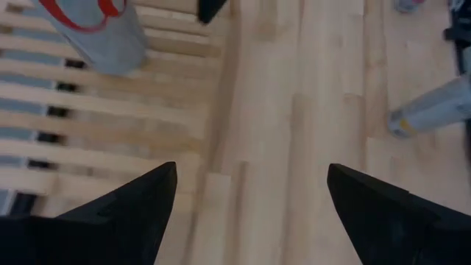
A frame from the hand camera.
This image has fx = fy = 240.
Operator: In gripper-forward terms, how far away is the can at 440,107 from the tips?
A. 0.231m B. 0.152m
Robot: A.
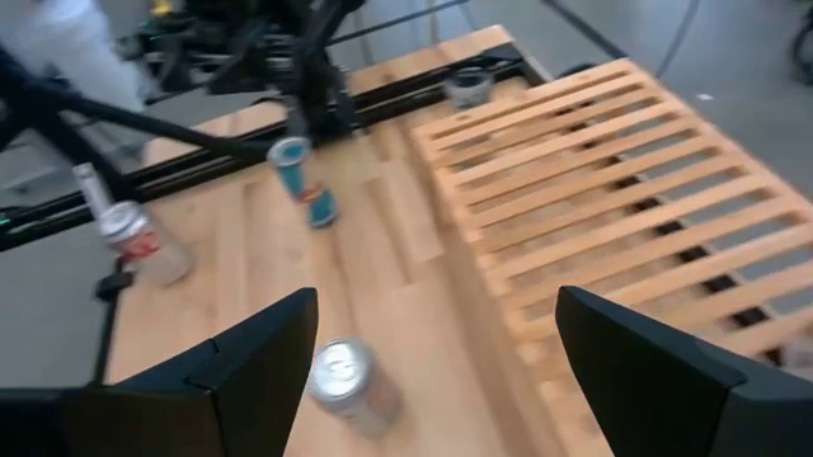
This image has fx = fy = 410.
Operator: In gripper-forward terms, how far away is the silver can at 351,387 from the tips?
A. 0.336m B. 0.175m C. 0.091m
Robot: B.
